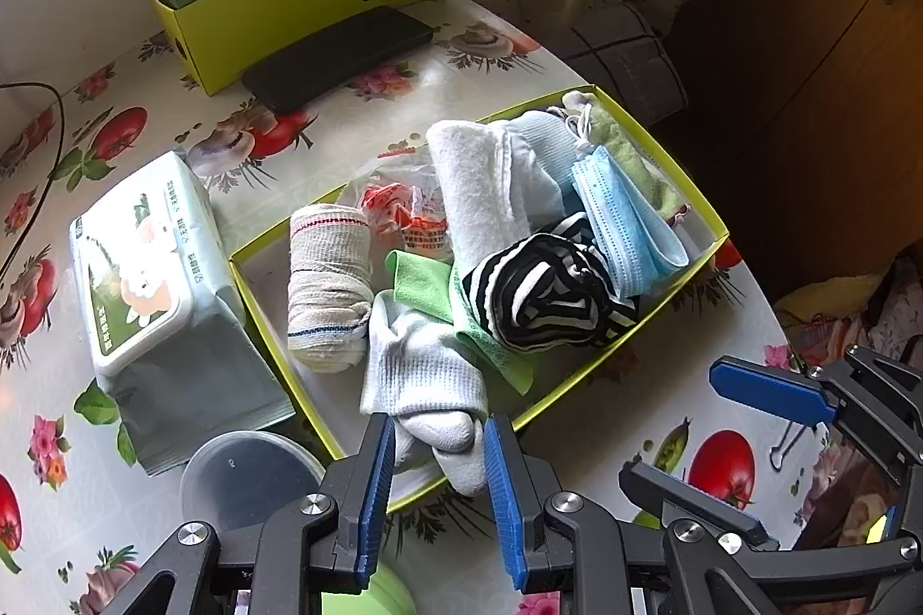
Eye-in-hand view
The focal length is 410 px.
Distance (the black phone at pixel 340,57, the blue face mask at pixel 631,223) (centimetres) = 26
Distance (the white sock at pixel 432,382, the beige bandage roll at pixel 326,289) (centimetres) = 6
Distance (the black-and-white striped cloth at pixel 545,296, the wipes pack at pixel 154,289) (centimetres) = 18
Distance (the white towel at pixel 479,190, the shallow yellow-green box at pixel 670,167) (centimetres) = 16
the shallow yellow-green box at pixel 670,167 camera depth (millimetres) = 244
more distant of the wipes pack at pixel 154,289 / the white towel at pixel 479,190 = white towel
